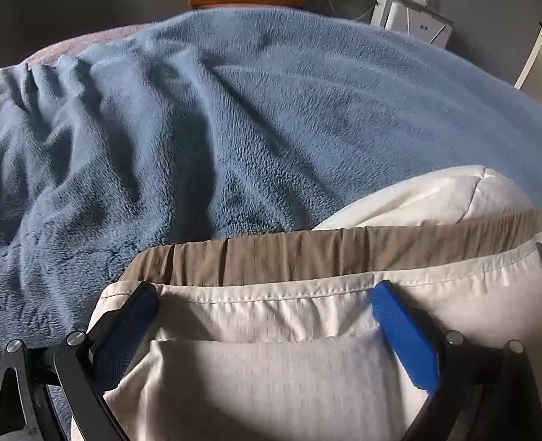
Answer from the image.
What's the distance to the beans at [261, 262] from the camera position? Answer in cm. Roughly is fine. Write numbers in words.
Can't see any beans
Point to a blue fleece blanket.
[181, 126]
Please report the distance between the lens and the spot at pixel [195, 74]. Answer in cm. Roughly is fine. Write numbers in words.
Twenty-three centimetres
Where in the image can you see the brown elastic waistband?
[308, 255]
